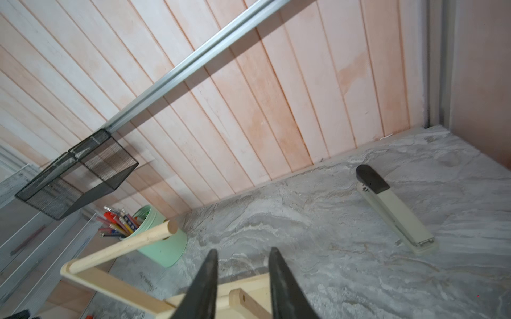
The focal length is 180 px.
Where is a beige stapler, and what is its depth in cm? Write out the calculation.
Location: (373, 187)
Opposite edges: (383, 220), (403, 202)
Apparent size = sqrt((403 - 383)^2 + (220 - 202)^2) = 27 px
Actual size: about 4.8 cm
Depth = focal length * actual size / apparent size = 180 * 4.8 / 27 = 32.0 cm
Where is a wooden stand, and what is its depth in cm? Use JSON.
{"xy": [243, 300], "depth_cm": 22.0}
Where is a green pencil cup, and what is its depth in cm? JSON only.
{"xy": [164, 251], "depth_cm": 51.5}
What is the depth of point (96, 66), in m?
0.456
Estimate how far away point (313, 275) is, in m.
0.325
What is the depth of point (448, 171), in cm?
32.3
